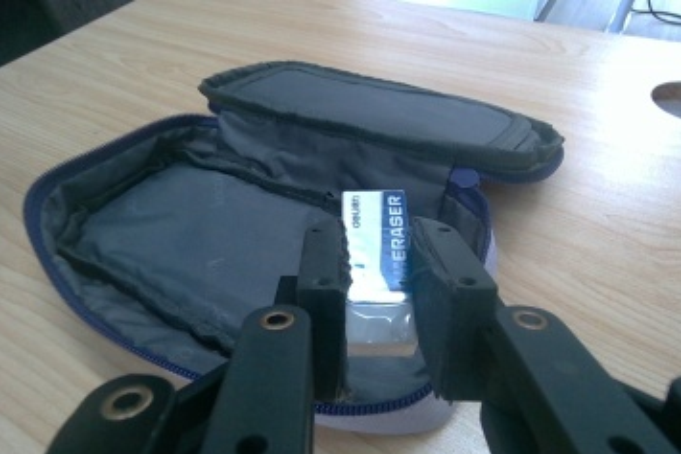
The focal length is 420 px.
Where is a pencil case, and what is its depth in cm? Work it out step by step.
Location: (169, 217)
Edge pixels: (53, 281), (518, 113)
Apparent span = √((518 − 53)² + (281 − 113)²) = 494 px
Physical span ≈ 25.0 cm
Depth = focal length × physical span / apparent span = 420 × 25.0 / 494 = 21.3 cm
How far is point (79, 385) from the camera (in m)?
0.182
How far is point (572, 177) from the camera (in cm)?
24.2
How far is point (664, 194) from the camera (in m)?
0.229
